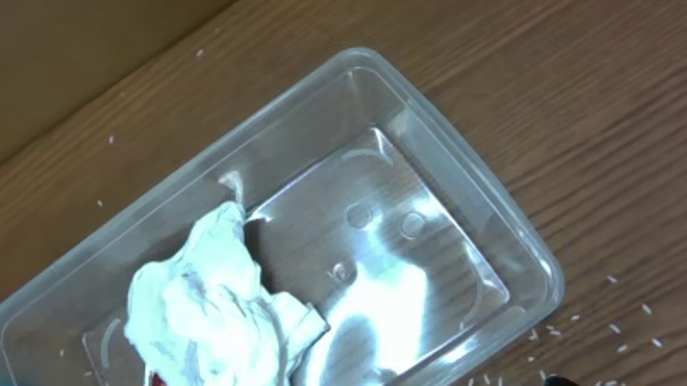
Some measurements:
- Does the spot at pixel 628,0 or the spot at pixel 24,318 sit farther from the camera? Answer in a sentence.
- Between the spot at pixel 628,0 and the spot at pixel 24,318, the one lying at greater depth is the spot at pixel 628,0.
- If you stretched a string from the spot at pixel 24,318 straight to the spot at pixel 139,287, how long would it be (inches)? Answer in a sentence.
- The spot at pixel 24,318 and the spot at pixel 139,287 are 3.1 in apart.
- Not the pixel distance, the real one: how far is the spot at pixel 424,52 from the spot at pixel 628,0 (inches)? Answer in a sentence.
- In the real scene, the spot at pixel 424,52 and the spot at pixel 628,0 are separated by 5.6 in, point to point.
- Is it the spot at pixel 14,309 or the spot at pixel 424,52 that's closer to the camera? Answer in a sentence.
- From the camera's viewpoint, the closer of the spot at pixel 14,309 and the spot at pixel 424,52 is the spot at pixel 14,309.
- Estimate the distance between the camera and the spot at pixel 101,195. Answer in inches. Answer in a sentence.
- Seen from the camera, the spot at pixel 101,195 lies at a depth of 17.9 in.
